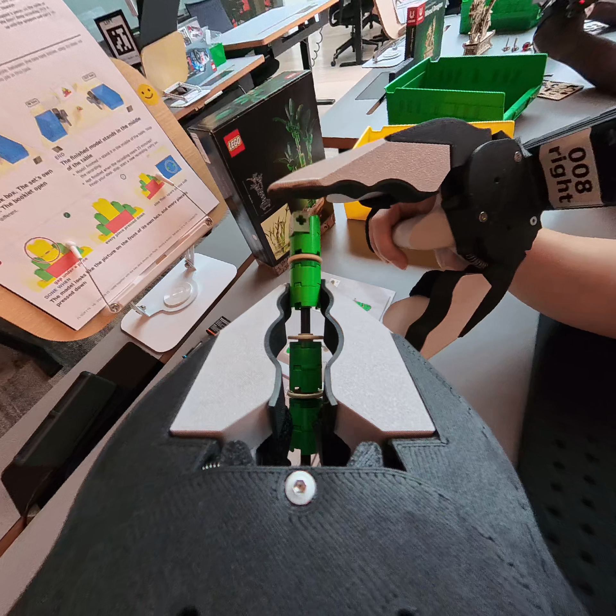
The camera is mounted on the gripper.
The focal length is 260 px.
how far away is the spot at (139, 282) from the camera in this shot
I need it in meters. 0.366 meters
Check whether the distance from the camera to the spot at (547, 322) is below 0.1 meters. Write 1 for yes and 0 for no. 0
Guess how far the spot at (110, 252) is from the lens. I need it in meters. 0.353 meters
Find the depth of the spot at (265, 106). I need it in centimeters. 35.0 centimeters
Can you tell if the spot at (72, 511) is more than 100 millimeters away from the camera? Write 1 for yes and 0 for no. 0
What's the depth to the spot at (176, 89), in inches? 63.9 inches
